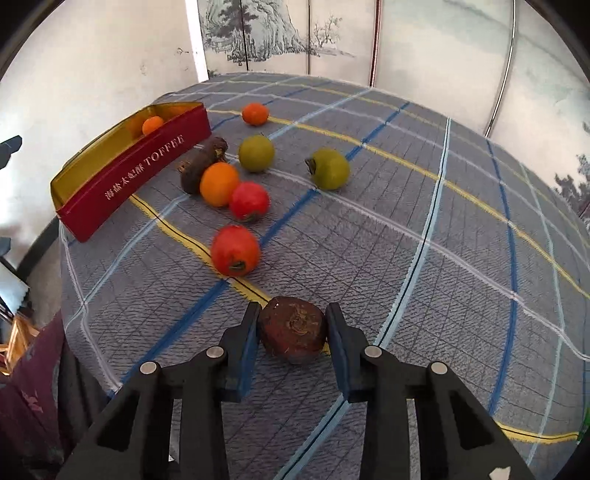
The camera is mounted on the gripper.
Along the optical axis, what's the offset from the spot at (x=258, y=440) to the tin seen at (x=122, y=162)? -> Approx. 9.1 cm
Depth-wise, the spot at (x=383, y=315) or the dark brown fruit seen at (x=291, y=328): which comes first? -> The dark brown fruit seen at (x=291, y=328)
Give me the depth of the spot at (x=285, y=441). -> Approx. 8.8 cm
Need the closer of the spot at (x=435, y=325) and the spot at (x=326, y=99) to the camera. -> The spot at (x=435, y=325)
